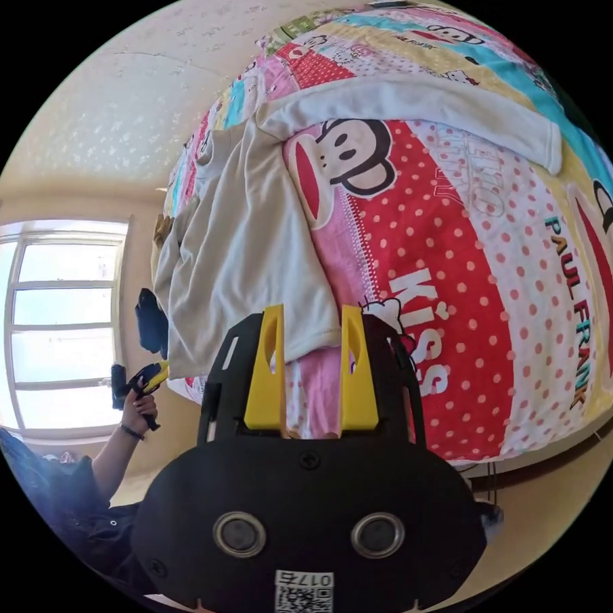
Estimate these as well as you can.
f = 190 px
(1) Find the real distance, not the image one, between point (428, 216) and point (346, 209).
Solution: About 9.8 cm, straight-line.
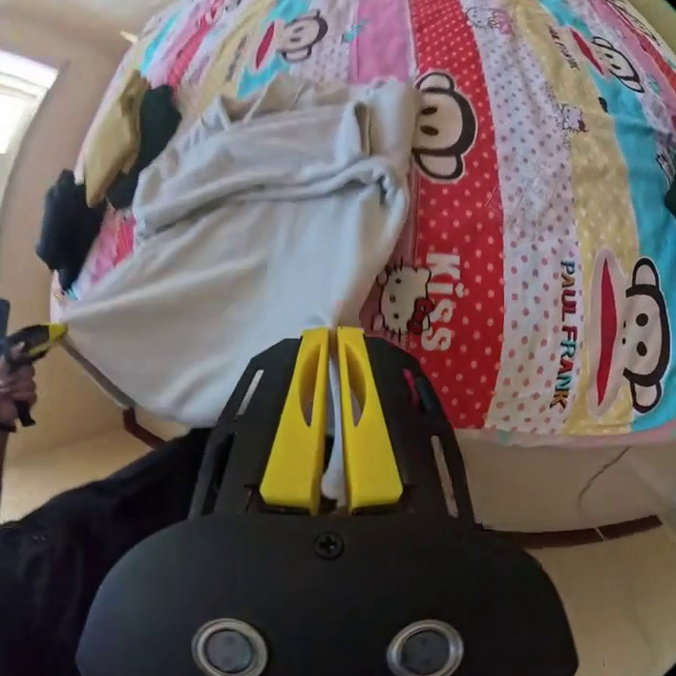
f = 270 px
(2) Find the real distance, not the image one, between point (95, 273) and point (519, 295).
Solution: About 95.0 cm, straight-line.
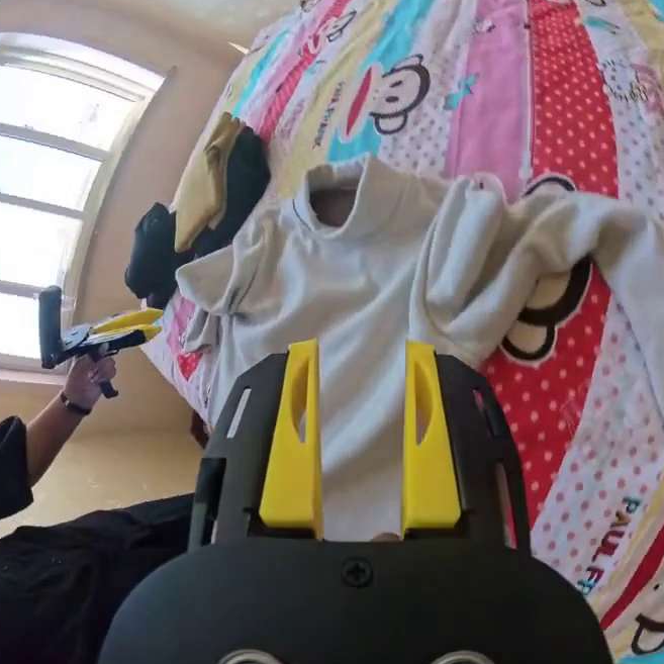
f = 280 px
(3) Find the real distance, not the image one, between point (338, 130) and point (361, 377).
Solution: About 46.4 cm, straight-line.
